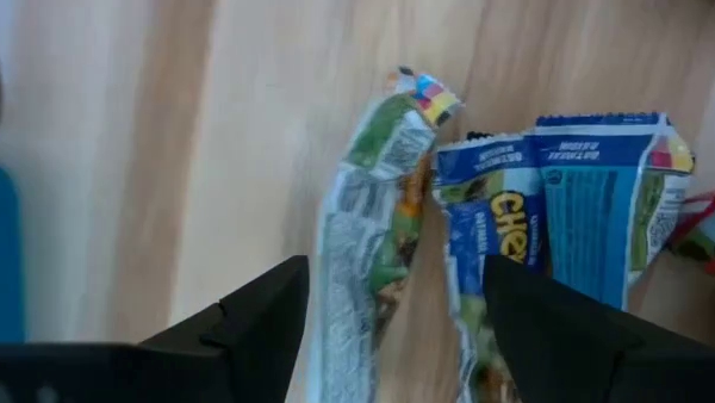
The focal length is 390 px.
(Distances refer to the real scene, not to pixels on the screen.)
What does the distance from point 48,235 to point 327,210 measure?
0.445 feet

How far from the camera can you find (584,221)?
0.108 meters

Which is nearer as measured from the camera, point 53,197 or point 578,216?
point 578,216

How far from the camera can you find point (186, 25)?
0.153m

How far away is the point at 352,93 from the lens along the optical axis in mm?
148

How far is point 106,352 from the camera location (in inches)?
1.42

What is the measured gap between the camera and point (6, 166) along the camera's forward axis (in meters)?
0.172

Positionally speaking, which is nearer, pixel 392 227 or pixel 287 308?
pixel 287 308

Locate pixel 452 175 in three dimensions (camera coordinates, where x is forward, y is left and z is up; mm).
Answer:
(133, -33, 9)

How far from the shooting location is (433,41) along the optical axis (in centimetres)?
14.2

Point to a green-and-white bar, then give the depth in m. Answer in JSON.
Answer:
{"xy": [367, 215], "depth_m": 0.131}

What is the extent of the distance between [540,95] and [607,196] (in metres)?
0.050

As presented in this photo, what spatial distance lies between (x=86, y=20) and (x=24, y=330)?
13.8 cm

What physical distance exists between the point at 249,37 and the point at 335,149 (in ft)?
0.179

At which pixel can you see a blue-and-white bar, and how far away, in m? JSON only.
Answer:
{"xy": [492, 231], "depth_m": 0.127}

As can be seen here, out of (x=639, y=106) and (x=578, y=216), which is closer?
(x=578, y=216)

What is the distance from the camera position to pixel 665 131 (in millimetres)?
99

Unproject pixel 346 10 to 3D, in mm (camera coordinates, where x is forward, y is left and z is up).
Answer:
(145, 4, 72)

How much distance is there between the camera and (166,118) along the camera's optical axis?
0.523 ft
